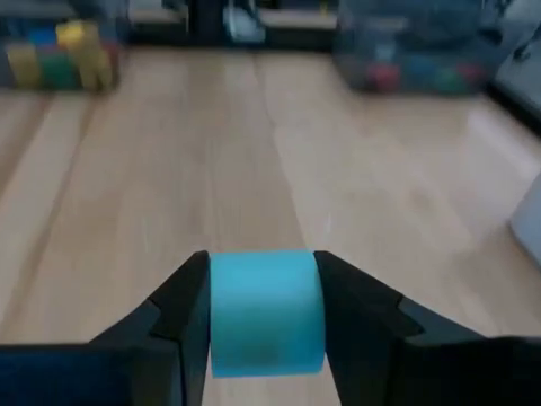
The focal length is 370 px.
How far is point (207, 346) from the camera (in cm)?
9.4
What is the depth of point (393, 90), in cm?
45.0
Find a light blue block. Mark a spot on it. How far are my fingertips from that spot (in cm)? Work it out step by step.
Where the fingertips would meet: pixel (260, 267), depth ≈ 10.9 cm
Light blue block: pixel (267, 305), depth ≈ 9.3 cm
Forward = object depth − fingertip depth = 9.3 − 10.9 = -1.6 cm
Right of the fingertips ≈ 0.0 cm
Down from the fingertips ≈ 0.7 cm
Distance = √(forward² + right² + down²) = √((-1.6)² + 0.0² + 0.7²) = 1.7 cm
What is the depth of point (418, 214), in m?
0.306
